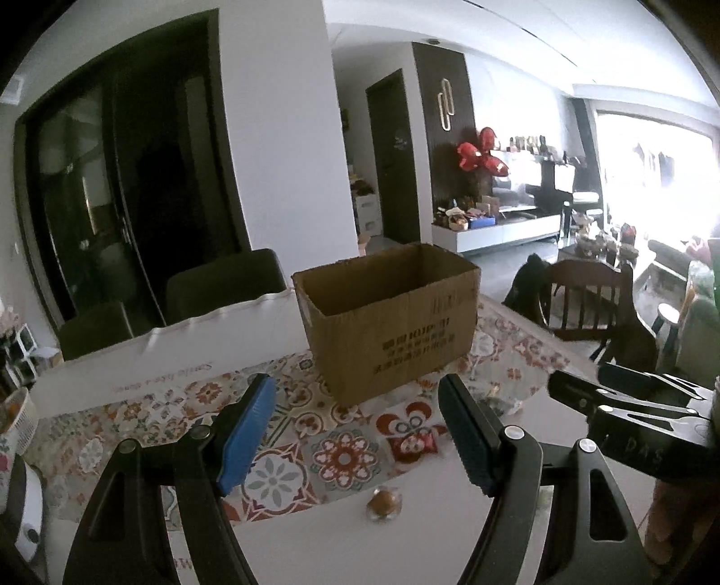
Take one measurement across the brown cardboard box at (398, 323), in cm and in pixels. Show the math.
True size ≈ 20.2 cm
Endpoints: (380, 253), (413, 379)
Size in pixels = √((413 - 380)² + (379 - 253)²) = 130 px
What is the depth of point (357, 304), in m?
0.457
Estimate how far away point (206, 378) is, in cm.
44.0
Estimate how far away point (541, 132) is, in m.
2.472
